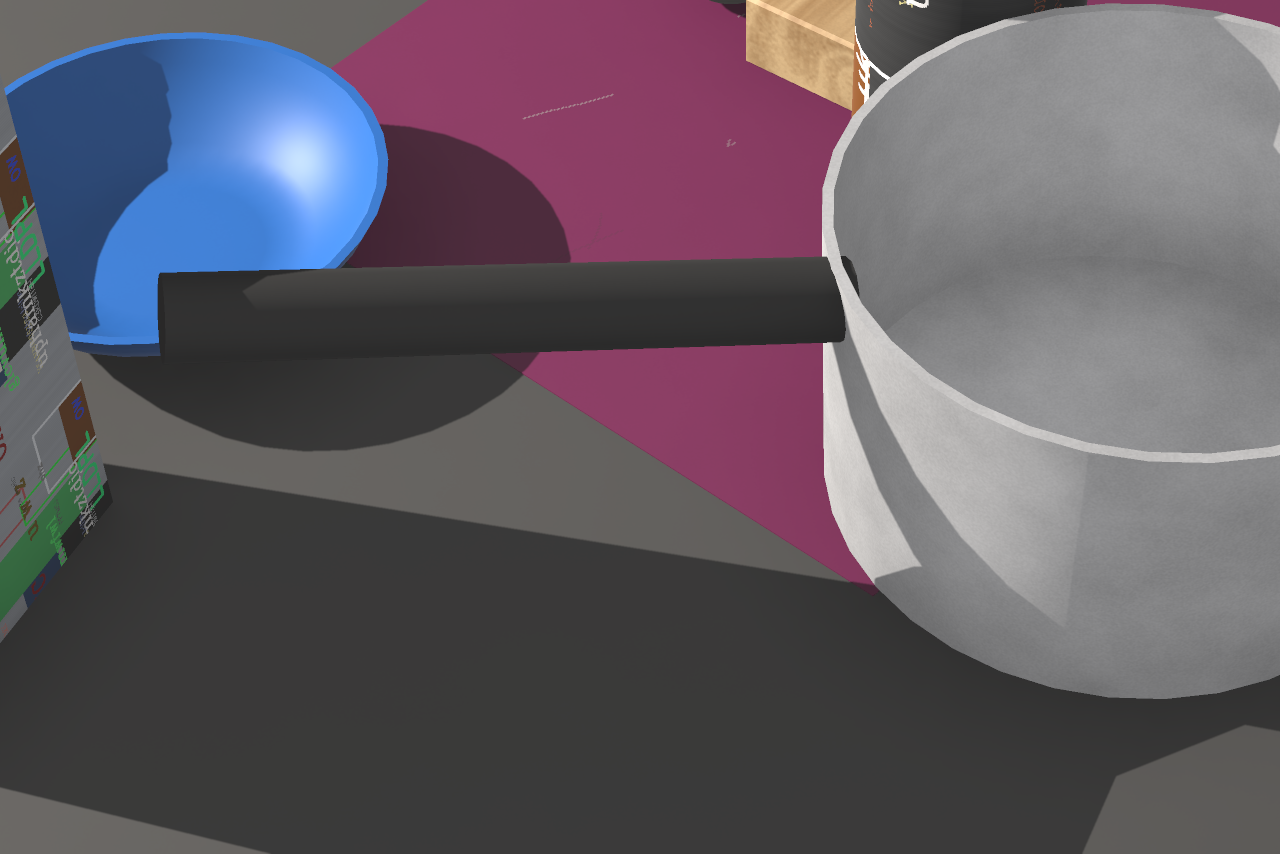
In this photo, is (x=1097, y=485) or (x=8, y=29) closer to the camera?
(x=1097, y=485)

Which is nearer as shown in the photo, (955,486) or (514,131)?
(955,486)

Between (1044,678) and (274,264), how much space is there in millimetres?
269

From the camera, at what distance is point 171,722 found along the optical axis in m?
0.708

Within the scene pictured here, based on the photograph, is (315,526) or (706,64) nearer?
(315,526)

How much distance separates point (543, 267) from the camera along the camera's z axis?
2.179ft

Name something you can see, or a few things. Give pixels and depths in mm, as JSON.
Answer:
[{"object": "bowl", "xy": [189, 171], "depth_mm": 847}]

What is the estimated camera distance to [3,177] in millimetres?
660

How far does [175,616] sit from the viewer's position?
0.732m

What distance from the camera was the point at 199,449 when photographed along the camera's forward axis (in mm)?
773

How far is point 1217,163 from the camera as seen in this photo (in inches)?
30.49

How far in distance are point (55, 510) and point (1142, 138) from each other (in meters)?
0.323

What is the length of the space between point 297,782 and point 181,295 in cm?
13.6

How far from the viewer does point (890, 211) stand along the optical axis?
75.8 cm

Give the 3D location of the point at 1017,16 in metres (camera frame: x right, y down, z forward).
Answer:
(0.104, -0.113, 0.746)

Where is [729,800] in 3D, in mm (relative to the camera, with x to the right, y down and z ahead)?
(23, 95, 686)

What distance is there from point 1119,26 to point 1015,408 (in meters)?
0.110

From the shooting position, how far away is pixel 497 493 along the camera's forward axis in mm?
759
